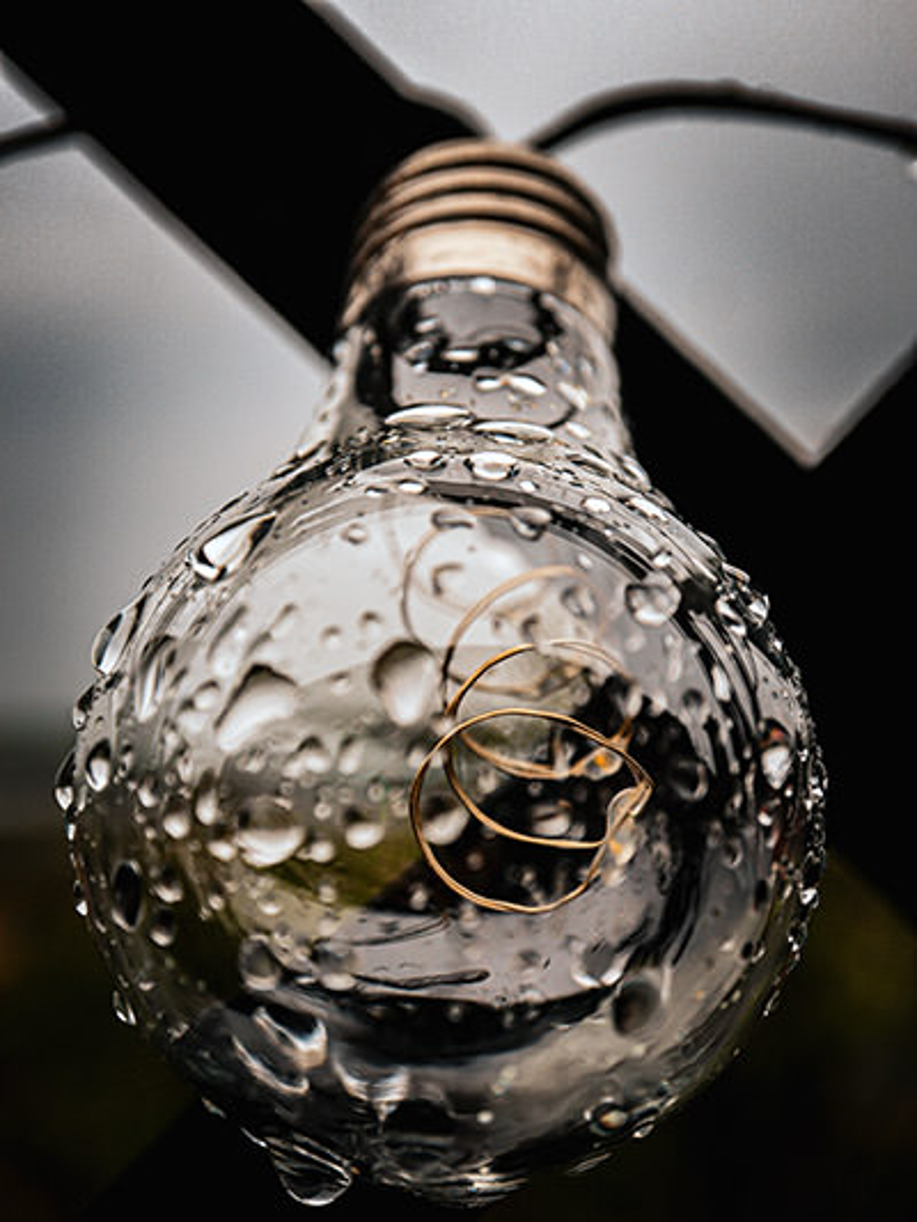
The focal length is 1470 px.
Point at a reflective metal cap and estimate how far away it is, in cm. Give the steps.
Location: (484, 225)
Endpoints: (363, 218), (608, 235)
Size in pixels = √((608 − 363)² + (235 − 218)²) = 246 px
Physical size ≈ 2.6 cm
Distance = focal length × physical size ÷ size in pixels = 1470 × 2.6 ÷ 246 = 15.5 cm
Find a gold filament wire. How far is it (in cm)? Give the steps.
Location: (528, 771)
Endpoints: (418, 769), (638, 812)
Size in pixels = √((638 − 418)² + (812 − 769)²) = 224 px
Physical size ≈ 1.8 cm
Distance = focal length × physical size ÷ size in pixels = 1470 × 1.8 ÷ 224 = 11.8 cm
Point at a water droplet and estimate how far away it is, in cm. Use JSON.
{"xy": [406, 682], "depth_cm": 11.5}
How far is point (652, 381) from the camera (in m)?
0.19
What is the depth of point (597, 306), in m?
0.16
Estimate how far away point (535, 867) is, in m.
0.12
